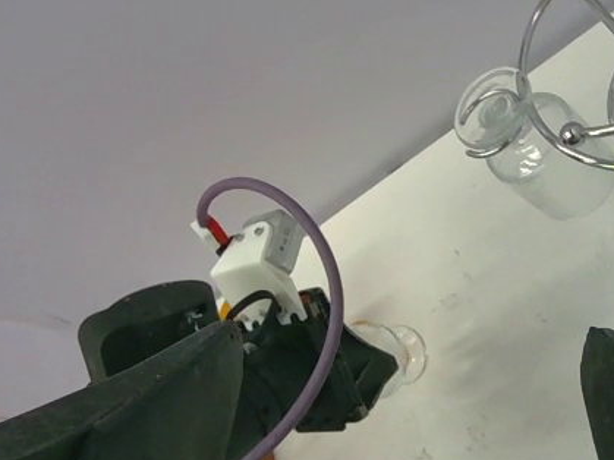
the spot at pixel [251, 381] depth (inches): 15.7
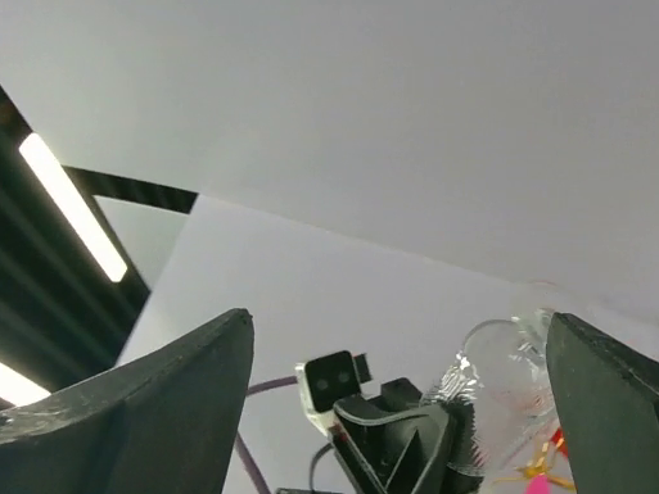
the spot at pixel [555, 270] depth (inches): 36.3
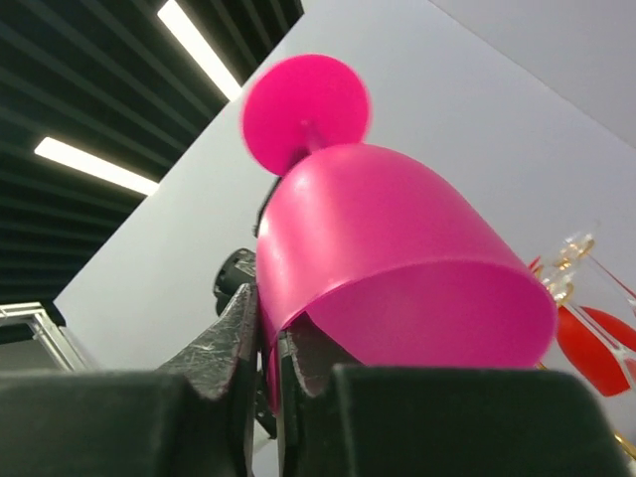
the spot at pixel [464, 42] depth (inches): 31.5
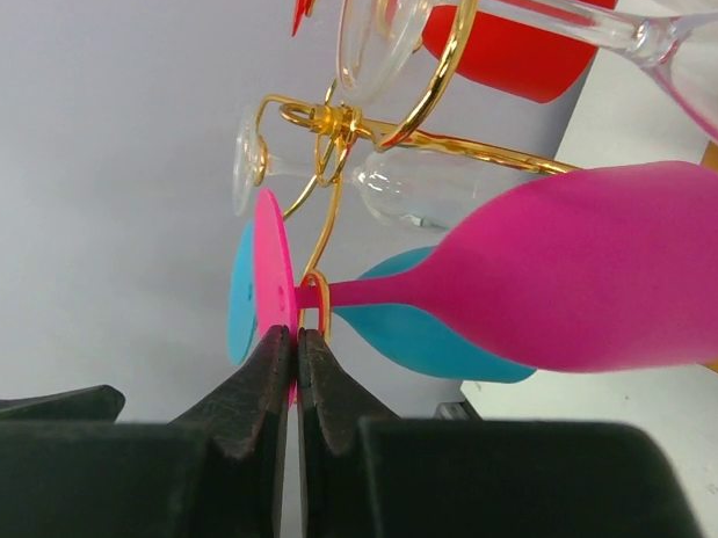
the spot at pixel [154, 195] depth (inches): 18.5
